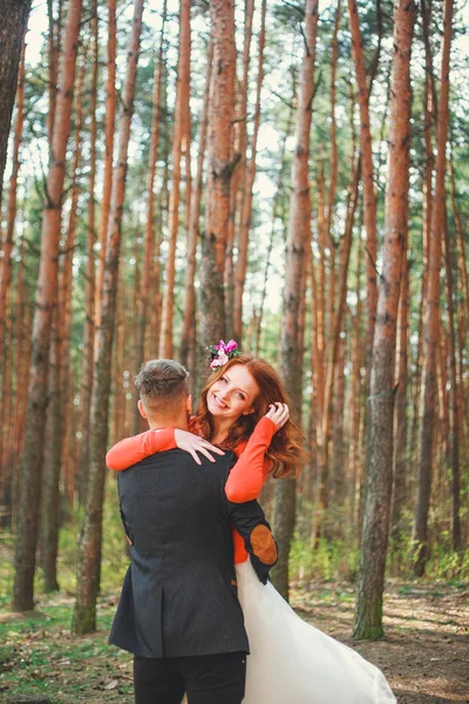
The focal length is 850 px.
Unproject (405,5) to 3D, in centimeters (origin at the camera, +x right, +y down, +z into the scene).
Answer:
(140, -285, 702)

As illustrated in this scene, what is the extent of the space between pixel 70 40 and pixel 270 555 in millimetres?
8370

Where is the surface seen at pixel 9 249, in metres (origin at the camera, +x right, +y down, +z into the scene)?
(-3.06, -1.40, 11.63)

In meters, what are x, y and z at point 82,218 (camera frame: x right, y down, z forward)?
(-3.95, -3.46, 22.22)

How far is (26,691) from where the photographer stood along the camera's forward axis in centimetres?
587

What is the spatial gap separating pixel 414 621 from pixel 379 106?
31.9 feet

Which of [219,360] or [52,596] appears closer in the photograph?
[219,360]

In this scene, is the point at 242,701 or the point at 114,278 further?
the point at 114,278

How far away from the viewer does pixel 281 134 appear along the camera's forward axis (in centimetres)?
1869

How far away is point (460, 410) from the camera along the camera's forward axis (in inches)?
489

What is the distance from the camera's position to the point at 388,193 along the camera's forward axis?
713 cm

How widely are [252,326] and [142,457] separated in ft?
84.5

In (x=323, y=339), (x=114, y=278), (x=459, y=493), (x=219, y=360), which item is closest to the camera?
(x=219, y=360)

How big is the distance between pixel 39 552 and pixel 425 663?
10.4 m

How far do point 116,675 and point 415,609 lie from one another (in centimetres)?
325

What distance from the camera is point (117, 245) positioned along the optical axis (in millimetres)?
8953

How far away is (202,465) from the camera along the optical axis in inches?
110

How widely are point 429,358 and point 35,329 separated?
502cm

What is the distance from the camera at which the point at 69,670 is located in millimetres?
6730

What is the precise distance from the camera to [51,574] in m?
12.6

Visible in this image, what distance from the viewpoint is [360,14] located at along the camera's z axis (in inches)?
472

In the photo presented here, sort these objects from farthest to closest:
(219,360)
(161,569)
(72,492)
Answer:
(72,492) → (219,360) → (161,569)

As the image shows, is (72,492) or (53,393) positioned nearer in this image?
(53,393)
